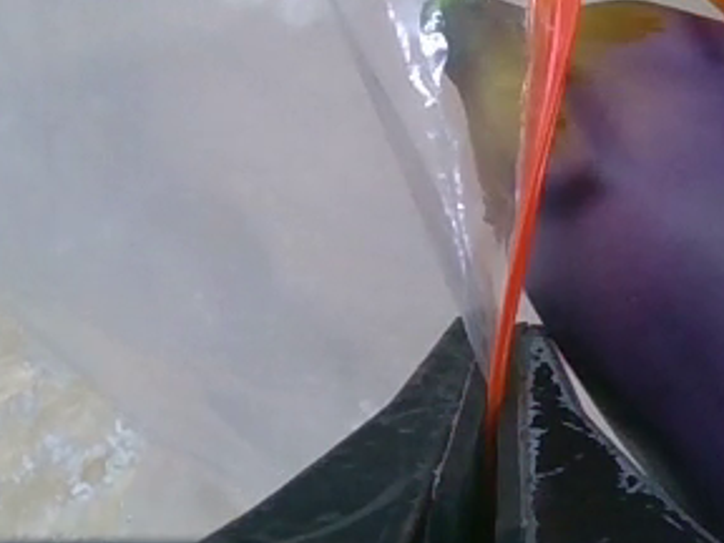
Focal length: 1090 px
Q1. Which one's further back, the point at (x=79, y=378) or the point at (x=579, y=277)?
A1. point at (x=79, y=378)

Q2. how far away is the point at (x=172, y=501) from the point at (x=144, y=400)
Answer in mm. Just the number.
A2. 34

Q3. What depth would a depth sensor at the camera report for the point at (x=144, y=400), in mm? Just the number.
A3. 372

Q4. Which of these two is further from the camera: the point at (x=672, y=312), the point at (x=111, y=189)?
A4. point at (x=111, y=189)

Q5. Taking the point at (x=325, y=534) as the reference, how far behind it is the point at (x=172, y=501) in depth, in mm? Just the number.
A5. 294

